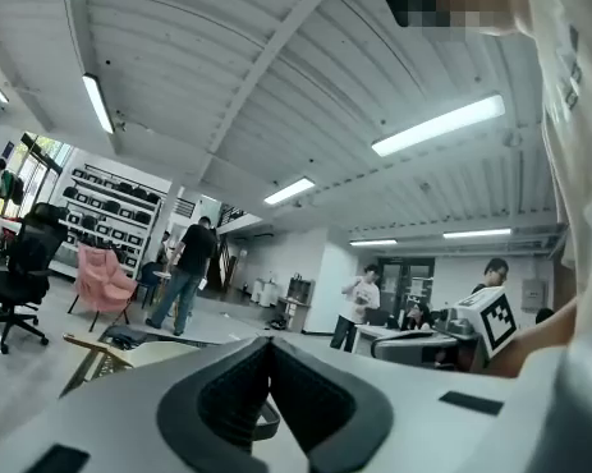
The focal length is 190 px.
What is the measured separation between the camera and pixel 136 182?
5030 millimetres

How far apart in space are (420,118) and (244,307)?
4.785 m

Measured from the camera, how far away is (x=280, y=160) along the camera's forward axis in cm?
291.3

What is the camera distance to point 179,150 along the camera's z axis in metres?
2.900

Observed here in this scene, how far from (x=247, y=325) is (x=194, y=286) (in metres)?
1.973

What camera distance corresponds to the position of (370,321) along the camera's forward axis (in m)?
2.724

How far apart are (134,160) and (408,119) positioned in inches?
188.93

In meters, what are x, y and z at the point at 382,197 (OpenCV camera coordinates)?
(1.560, -0.697, 3.342)

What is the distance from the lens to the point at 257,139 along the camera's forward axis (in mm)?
2529

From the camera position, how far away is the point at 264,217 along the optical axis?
482.7 centimetres

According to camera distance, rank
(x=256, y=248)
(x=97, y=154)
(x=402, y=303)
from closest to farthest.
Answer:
(x=97, y=154)
(x=402, y=303)
(x=256, y=248)

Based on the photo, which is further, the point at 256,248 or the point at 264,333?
the point at 256,248

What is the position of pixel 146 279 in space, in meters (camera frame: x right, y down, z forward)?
(-2.711, 0.779, 2.834)

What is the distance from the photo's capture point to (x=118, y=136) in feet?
8.041

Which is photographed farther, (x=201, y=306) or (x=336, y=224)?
(x=336, y=224)

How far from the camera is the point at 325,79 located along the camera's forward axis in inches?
60.76

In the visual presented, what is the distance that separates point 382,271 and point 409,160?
437.5cm

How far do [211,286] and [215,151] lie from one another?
4.293 m

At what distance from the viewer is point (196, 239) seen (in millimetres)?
2326

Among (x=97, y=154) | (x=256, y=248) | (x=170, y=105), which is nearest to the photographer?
(x=170, y=105)

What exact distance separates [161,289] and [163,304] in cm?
54.1

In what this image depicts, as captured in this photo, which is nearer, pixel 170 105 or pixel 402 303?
pixel 170 105

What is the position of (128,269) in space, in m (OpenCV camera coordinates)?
(-2.982, 0.573, 2.656)
